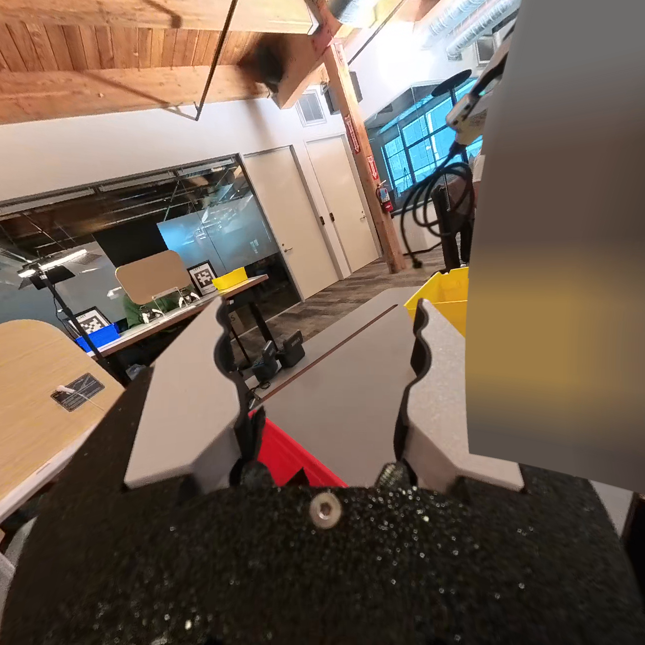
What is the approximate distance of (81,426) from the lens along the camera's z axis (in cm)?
44.6

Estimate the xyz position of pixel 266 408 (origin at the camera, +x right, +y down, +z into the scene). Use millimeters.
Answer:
(-129, 200, 628)

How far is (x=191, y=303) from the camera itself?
7.098 feet

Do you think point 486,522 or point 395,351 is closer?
point 486,522

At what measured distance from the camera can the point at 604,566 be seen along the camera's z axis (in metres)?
0.05

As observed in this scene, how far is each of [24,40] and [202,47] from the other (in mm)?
1666

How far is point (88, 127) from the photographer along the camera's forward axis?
3012 millimetres

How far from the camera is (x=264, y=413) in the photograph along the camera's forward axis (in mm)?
243

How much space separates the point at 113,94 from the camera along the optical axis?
305.5cm

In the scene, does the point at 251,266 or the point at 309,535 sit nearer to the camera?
the point at 309,535

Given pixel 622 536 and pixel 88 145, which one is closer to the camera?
pixel 622 536

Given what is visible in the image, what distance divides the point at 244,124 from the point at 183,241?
197.3 cm

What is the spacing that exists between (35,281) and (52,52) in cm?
295.5

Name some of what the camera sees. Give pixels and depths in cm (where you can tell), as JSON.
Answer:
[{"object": "yellow bin", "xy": [443, 296]}, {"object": "grey table", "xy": [335, 377], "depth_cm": 64.2}, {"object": "switch", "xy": [466, 117], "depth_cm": 37.4}, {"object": "black cable", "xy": [432, 202]}, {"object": "red bin", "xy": [286, 454], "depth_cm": 35.9}]

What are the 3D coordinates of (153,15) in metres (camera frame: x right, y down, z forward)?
(-1.400, -2.542, 2.239)

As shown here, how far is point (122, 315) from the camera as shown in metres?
3.34

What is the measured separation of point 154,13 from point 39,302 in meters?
3.01

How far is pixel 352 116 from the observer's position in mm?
3429
